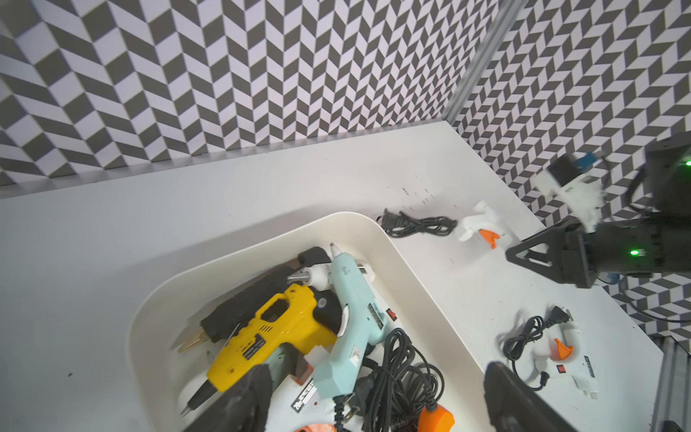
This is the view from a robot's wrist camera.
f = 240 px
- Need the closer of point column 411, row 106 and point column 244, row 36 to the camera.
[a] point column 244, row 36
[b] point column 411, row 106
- a
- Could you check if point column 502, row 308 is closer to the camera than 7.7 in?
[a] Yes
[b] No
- b
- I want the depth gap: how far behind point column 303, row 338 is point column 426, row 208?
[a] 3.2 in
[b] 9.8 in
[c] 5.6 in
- b
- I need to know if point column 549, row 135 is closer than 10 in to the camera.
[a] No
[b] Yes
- a
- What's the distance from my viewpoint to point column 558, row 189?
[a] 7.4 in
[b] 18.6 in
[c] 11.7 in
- c
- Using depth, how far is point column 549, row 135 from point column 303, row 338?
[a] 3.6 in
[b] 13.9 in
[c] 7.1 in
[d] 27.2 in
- d
